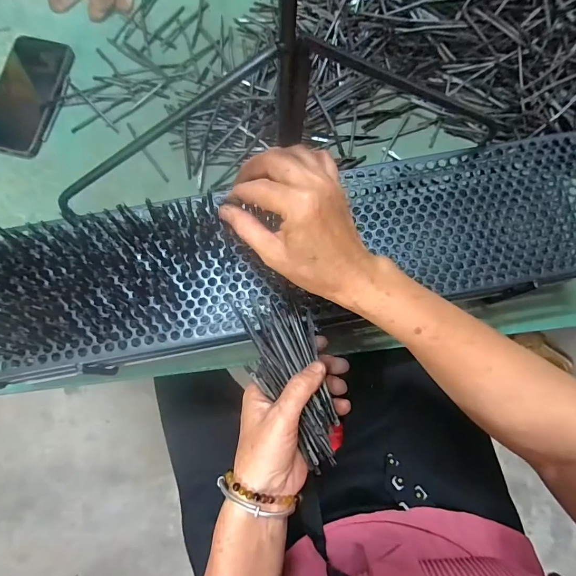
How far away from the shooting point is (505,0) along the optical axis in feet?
1.500

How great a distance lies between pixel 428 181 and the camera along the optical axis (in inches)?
13.83

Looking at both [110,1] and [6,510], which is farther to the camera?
[6,510]

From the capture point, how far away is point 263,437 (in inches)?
9.93

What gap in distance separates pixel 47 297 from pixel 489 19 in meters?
0.606

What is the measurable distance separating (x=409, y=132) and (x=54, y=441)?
1098 millimetres

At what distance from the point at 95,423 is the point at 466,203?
1020mm

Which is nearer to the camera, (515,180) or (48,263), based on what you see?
(48,263)

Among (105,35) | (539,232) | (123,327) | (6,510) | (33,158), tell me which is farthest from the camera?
(6,510)

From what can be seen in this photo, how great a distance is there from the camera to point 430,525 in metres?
0.342

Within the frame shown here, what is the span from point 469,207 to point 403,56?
0.259 m

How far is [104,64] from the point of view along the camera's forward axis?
47.2 cm

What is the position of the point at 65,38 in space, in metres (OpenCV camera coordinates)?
(-0.306, -0.339, 0.481)

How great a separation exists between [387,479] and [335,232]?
0.301 m

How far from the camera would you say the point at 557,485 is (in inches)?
10.38

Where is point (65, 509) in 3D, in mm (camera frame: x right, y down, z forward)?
(-595, 591, 871)

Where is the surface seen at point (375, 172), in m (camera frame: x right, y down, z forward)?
(0.085, -0.112, 0.352)

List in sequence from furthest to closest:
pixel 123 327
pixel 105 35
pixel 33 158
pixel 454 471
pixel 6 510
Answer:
pixel 6 510 → pixel 105 35 → pixel 33 158 → pixel 454 471 → pixel 123 327

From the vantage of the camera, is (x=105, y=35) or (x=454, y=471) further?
(x=105, y=35)

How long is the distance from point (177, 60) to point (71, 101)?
0.148m

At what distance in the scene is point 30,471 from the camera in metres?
0.879

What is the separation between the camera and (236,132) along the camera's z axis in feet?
1.452

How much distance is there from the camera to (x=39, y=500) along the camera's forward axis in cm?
86.7
